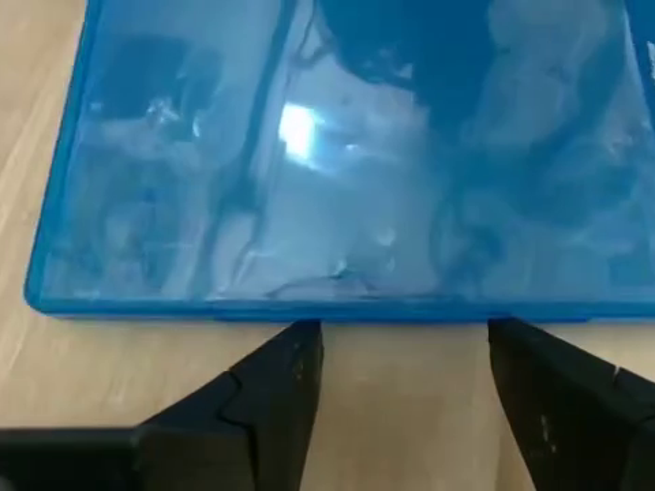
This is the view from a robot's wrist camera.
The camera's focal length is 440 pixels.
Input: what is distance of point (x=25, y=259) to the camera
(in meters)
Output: Roughly 0.102 meters
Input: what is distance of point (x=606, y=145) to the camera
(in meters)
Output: Roughly 0.116 meters
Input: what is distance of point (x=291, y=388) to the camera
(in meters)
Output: Roughly 0.077 meters
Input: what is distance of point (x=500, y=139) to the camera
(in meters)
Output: Roughly 0.118 meters
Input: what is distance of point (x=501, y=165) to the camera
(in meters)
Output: Roughly 0.116 meters
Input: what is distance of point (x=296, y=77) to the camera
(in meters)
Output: Roughly 0.125 meters
